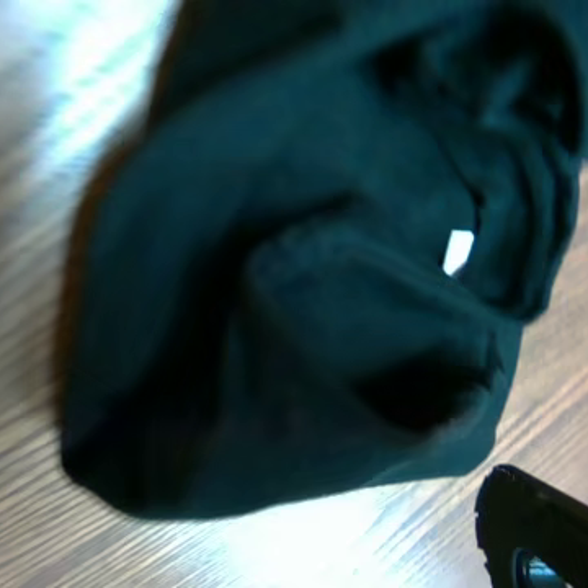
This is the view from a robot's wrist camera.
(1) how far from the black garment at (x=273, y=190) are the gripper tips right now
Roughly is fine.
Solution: about 13 cm
